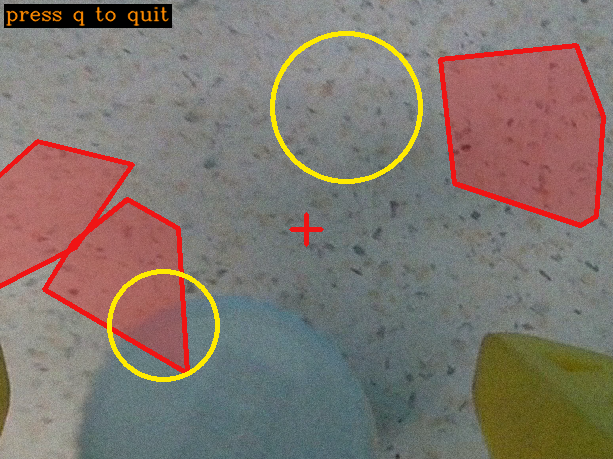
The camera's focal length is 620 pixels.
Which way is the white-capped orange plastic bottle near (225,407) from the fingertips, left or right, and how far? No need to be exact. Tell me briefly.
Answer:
From here, 2 millimetres to the left.
